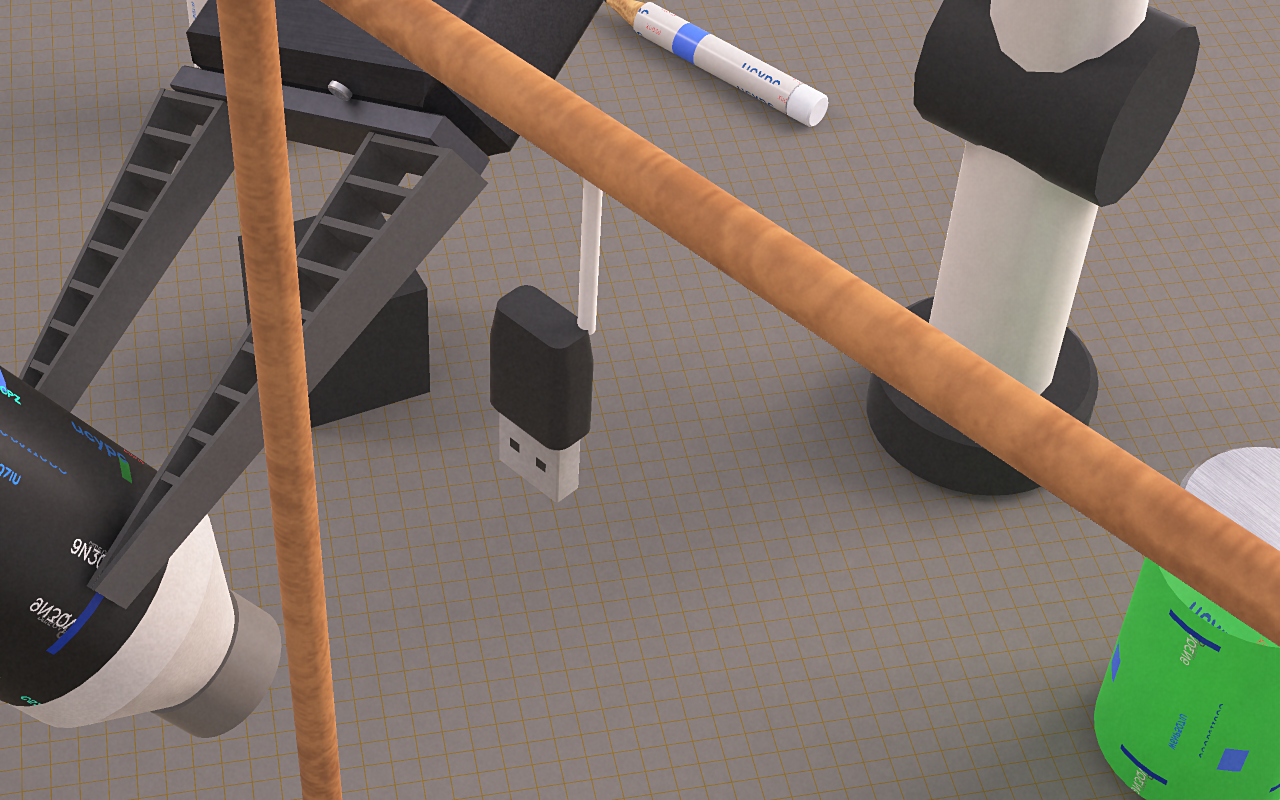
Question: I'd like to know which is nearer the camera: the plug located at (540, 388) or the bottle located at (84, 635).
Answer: the plug

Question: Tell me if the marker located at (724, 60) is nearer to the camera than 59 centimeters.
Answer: no

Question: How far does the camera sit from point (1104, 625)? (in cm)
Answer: 82.1 centimeters

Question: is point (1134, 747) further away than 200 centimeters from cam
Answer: no

